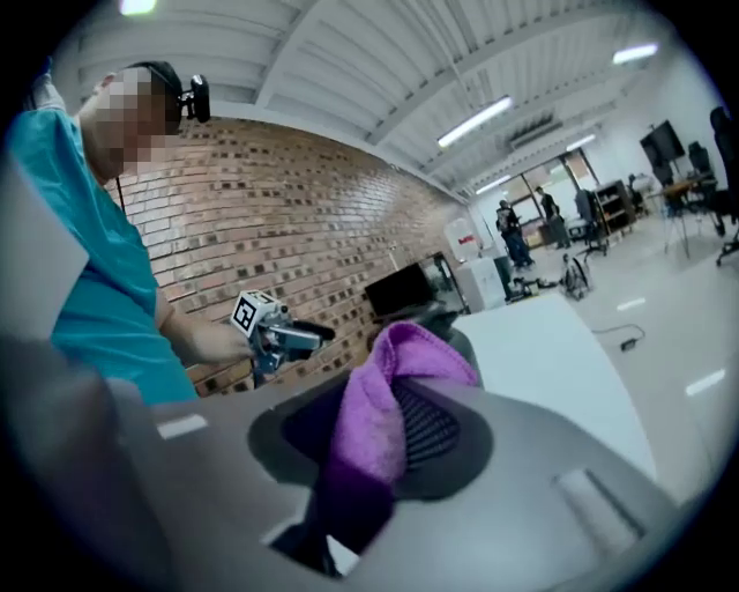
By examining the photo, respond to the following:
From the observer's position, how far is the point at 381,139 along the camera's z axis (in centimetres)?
186.5

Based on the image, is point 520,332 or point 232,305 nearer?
point 520,332

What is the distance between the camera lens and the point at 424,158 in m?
2.872

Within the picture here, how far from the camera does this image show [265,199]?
2.565 ft

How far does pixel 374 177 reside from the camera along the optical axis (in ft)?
5.272

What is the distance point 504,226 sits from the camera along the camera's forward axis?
3.162 m

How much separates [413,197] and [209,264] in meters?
2.303

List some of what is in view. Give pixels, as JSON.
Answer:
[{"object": "cloth", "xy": [379, 427]}]

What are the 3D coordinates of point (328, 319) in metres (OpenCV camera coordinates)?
(-0.218, 0.158, 0.855)

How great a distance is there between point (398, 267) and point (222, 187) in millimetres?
1030

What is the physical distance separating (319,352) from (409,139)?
3.104 meters

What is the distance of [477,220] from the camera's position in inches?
174.71

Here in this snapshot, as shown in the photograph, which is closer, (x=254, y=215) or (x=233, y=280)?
(x=233, y=280)

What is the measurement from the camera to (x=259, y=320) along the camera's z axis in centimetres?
28.1

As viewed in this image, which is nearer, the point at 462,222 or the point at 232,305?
the point at 232,305

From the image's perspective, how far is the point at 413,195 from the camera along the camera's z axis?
216.8 centimetres

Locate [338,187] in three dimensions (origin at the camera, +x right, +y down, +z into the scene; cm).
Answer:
(-24.7, -75.0, 119.3)

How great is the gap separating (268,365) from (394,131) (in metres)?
2.632
